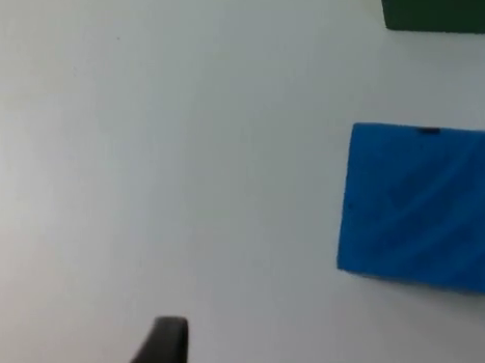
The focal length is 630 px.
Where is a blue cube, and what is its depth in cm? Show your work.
Pixel: (426, 205)
Opposite edges: (419, 284), (431, 128)
Apparent size = sqrt((431 - 419)**2 + (284 - 128)**2) = 156 px
Actual size ~ 5.0 cm
Depth = focal length * actual size / apparent size = 630 * 5.0 / 156 = 20.2 cm
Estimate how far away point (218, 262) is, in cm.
27.8
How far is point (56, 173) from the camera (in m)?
0.315
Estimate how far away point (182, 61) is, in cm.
30.5
